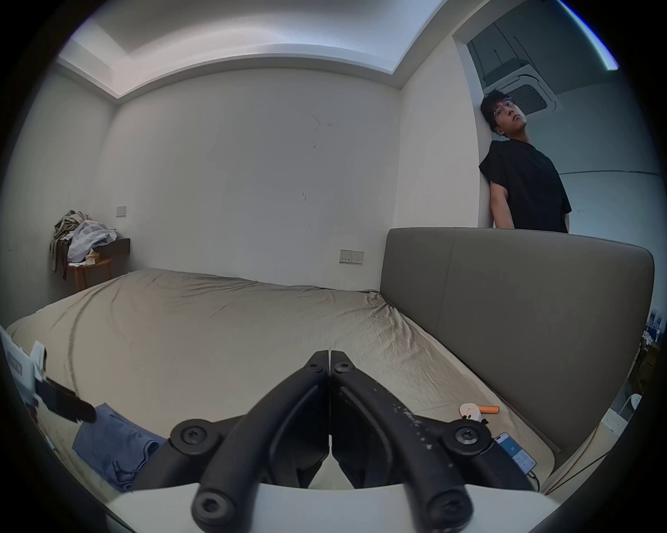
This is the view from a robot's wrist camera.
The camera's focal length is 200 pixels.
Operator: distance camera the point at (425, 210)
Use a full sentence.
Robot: Relative to the camera, the point at (425, 210) sits at a depth of 40.0 in.
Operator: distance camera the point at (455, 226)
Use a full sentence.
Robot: Relative to the camera, the point at (455, 226) sits at a depth of 30.3 in.
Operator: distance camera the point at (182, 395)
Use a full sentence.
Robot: Relative to the camera, the point at (182, 395) sits at a depth of 12.4 in.
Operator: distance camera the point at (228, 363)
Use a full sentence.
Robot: Relative to the camera, the point at (228, 363) sits at a depth of 19.2 in.
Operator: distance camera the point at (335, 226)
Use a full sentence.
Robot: Relative to the camera, the point at (335, 226) sits at a depth of 54.9 in.
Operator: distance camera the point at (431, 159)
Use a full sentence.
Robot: Relative to the camera, the point at (431, 159) sits at a depth of 37.2 in.
